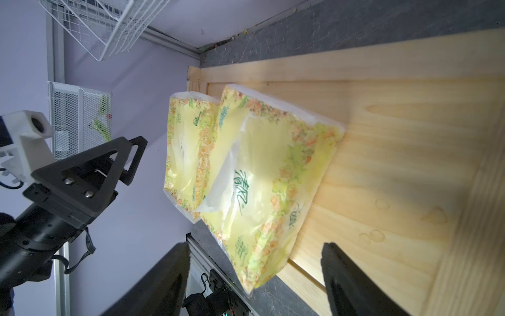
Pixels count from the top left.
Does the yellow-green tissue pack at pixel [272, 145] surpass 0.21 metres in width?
No
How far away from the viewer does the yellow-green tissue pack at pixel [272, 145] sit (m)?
Its depth is about 0.116 metres.
